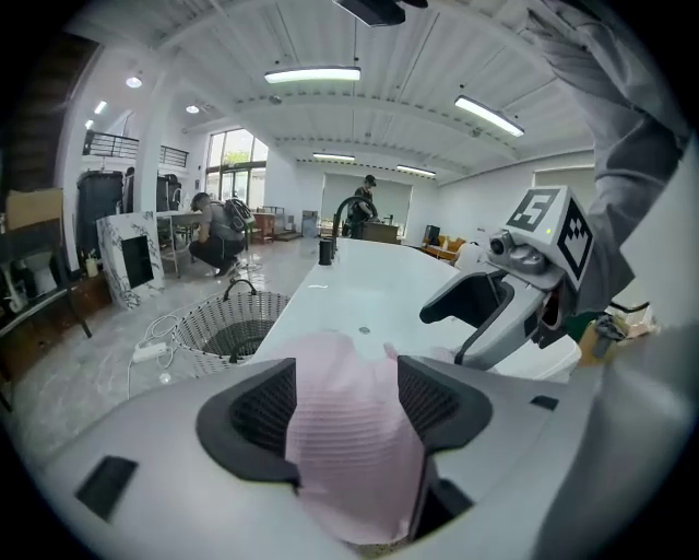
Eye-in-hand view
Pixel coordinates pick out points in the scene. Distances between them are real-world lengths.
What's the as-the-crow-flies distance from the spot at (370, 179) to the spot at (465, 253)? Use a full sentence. distance from the spot at (370, 179) to the spot at (465, 253) is roughly 7.0 feet
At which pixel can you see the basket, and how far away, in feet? (208, 328), 1.6 feet
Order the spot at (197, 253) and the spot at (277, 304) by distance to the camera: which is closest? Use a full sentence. Of the spot at (197, 253) and the spot at (277, 304), the one in front from the camera's view is the spot at (277, 304).
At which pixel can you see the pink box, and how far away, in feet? I can't find the pink box in this picture.
